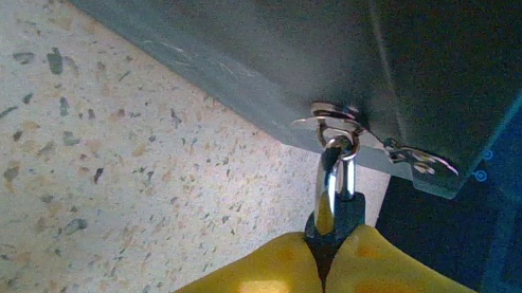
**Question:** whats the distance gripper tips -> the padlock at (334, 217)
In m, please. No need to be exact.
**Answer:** Looks like 0.01 m.

